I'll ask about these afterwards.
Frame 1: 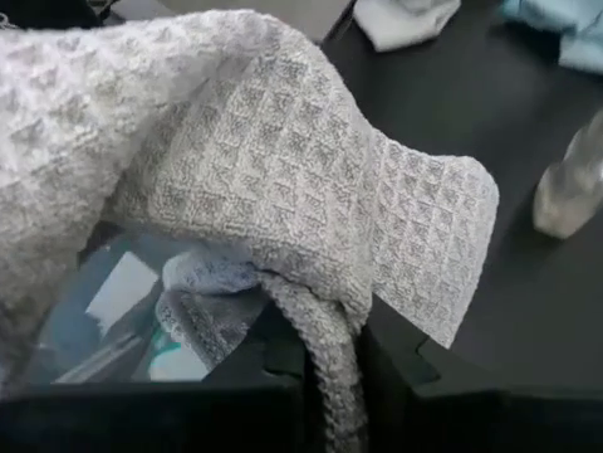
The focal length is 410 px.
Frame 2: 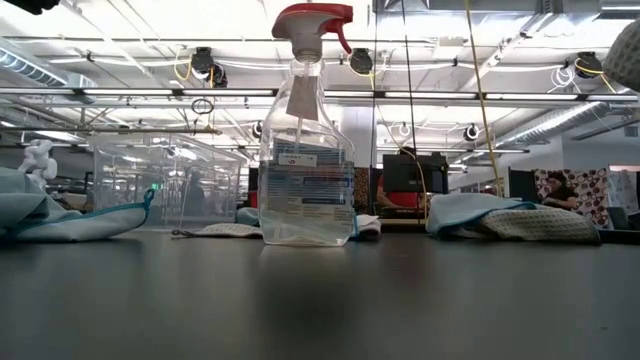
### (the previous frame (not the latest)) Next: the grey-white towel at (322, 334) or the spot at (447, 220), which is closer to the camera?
Comparing the grey-white towel at (322, 334) with the spot at (447, 220), the nearer to the camera is the grey-white towel at (322, 334).

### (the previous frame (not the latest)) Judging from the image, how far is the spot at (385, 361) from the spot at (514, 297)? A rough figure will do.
The distance of the spot at (385, 361) from the spot at (514, 297) is about 40 centimetres.

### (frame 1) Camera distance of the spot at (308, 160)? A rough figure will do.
Looking through the camera, the spot at (308, 160) is about 10 centimetres away.

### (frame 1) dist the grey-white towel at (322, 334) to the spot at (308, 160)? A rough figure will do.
The actual distance between the grey-white towel at (322, 334) and the spot at (308, 160) is close to 4 centimetres.

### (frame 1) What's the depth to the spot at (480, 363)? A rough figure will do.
The spot at (480, 363) appears at a camera distance of 39 centimetres.

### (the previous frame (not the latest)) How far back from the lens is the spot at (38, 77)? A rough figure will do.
From where the picture was taken, the spot at (38, 77) is about 8 centimetres away.

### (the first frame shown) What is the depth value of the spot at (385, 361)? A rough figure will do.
Looking through the camera, the spot at (385, 361) is about 7 centimetres away.

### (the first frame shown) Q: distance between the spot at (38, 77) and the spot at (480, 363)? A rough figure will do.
The straight-line distance between the spot at (38, 77) and the spot at (480, 363) is 41 centimetres.

